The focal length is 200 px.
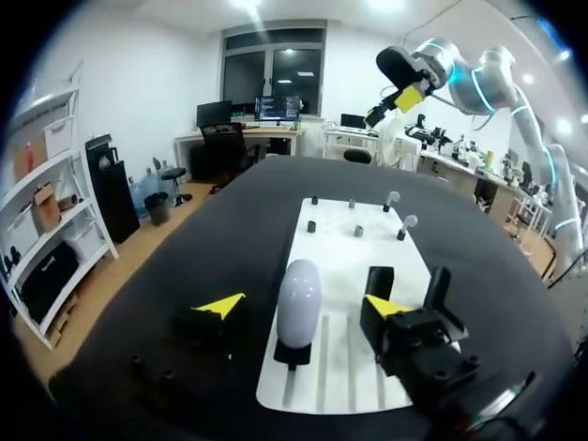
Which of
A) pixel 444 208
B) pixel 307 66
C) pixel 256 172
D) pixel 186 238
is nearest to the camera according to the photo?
pixel 186 238

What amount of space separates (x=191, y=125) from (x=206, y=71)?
980 mm

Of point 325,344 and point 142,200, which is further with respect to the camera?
point 142,200

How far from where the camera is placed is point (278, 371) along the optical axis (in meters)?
0.100

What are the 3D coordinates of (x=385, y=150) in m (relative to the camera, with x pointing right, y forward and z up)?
(0.562, 1.070, 0.435)

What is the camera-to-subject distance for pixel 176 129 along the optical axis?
2136mm

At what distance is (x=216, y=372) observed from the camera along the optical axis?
0.098 m

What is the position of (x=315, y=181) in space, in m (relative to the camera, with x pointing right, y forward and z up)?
(0.048, 0.436, 0.088)

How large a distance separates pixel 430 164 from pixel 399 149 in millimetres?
637

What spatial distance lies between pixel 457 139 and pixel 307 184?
9.805ft

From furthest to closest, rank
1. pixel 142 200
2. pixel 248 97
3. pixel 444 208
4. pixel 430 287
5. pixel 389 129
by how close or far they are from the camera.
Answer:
pixel 248 97
pixel 142 200
pixel 389 129
pixel 444 208
pixel 430 287

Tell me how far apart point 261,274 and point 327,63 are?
2.911m

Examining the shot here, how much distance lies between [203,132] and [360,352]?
6.580 feet

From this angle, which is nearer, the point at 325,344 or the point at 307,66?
the point at 325,344

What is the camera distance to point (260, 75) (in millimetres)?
2336

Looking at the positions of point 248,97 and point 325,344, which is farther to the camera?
point 248,97

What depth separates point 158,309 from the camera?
13.7 cm

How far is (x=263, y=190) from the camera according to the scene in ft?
1.261

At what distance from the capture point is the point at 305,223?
0.261 m

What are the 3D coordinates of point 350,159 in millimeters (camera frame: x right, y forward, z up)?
(588, 1955, 651)

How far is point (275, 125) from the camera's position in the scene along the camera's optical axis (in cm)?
226.4

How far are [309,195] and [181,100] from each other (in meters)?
2.812

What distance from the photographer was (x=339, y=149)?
2253 millimetres
